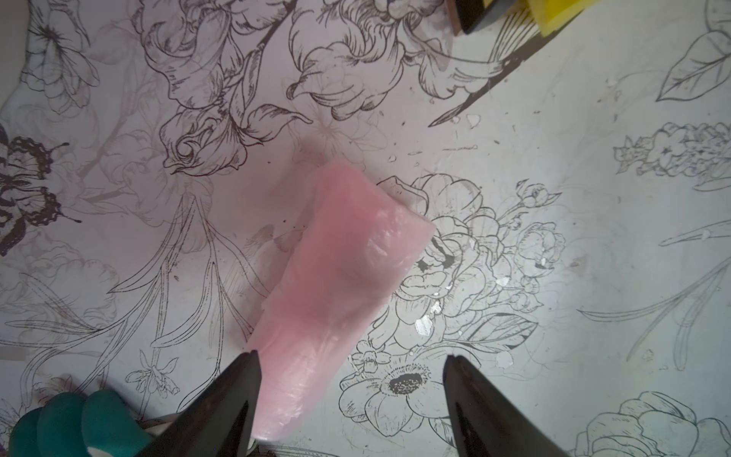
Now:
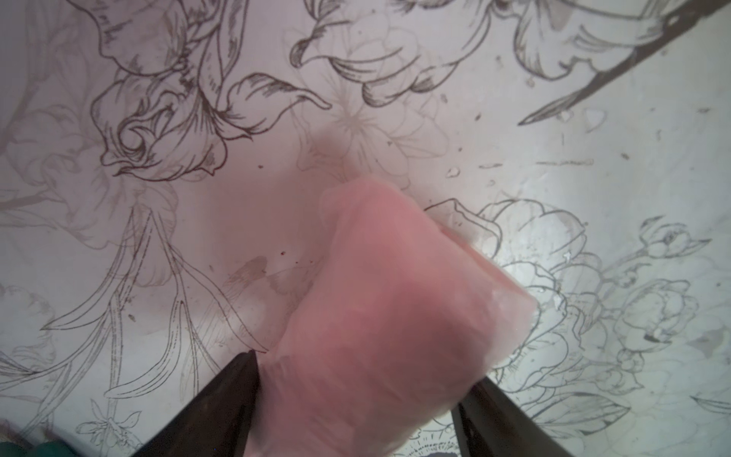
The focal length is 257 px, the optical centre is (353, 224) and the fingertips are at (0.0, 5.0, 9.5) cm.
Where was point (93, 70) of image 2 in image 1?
[163, 107]
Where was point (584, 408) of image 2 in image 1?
[505, 326]
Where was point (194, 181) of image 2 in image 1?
[225, 175]
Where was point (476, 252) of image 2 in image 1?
[413, 211]
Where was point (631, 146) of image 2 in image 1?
[499, 135]
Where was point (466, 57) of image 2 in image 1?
[391, 88]
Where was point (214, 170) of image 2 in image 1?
[238, 166]
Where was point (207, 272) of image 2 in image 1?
[232, 238]
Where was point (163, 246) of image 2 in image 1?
[202, 221]
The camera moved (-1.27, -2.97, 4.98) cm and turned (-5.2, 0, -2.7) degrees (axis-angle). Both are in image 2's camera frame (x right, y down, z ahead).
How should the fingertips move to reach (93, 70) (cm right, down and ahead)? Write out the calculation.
In image 1: (163, 107)
Lens distortion: small
Without the rotation = (163, 107) rotated by (5.2, 0, 2.7) degrees = (160, 68)
Parallax in x = 160 - 93 = 67 px
Pixels from centre = 160 - 353 = -193 px
Depth = (focal length × move right - pixels from centre × move ahead) / parallax = (257 × (-1.27) - (-193) × 4.98) / 67 = (-326.39 - (-961.14)) / 67 = 634.75 / 67 = 9.5 cm
Right of the camera ≈ -9.7 cm
Down from the camera ≈ -5.3 cm
From the fingertips = (right, down, depth) - fingertips = (-9.7, -5.3, 9.5) - (0.0, 5.0, 9.5) = (-9.7, -10.3, 0.0) cm
If I closed now, would that point be between the fingertips? no
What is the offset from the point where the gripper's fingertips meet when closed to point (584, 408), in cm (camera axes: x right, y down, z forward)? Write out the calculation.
In image 1: (505, 326)
Lens distortion: small
Without the rotation = (505, 326) rotated by (5.2, 0, 2.7) degrees = (496, 307)
Parallax in y = 307 - 408 = -101 px
Pixels from centre = 307 - 224 = 83 px
Depth = (focal length × move down - pixels from centre × move ahead) / parallax = (257 × (-2.97) - 83 × 4.98) / (-101) = (-763.29 - 413.34) / (-101) = -1176.63 / (-101) = 11.6 cm
Right of the camera ≈ 10.5 cm
Down from the camera ≈ 7.8 cm
From the fingertips = (right, down, depth) - fingertips = (10.5, 7.8, 11.6) - (0.0, 5.0, 9.5) = (10.5, 2.8, 2.1) cm
If I closed now, would that point be between the fingertips? no
